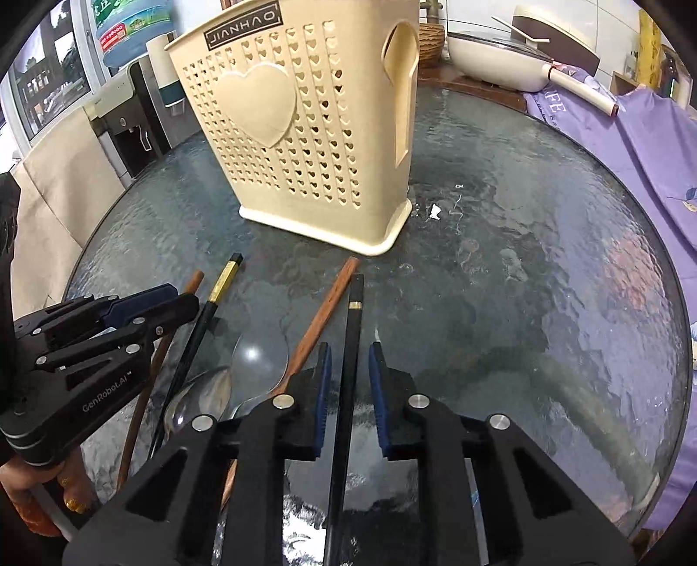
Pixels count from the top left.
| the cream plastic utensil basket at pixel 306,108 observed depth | 102mm |
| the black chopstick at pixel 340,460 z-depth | 102mm |
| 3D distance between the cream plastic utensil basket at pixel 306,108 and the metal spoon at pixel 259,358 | 130mm |
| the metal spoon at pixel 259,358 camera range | 139mm |
